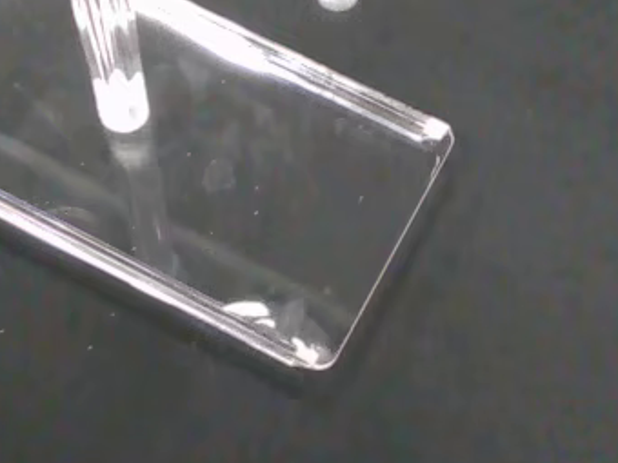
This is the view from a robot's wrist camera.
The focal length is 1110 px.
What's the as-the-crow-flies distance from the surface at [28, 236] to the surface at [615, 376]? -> 18.9 centimetres
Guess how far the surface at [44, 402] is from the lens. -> 33.1 centimetres
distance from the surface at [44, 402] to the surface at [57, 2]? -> 14.2 centimetres
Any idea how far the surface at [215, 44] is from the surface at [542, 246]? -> 13.0 centimetres
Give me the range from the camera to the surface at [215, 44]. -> 38.3 centimetres
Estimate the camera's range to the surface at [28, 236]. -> 35.2 centimetres
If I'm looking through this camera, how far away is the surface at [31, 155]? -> 36.2 centimetres
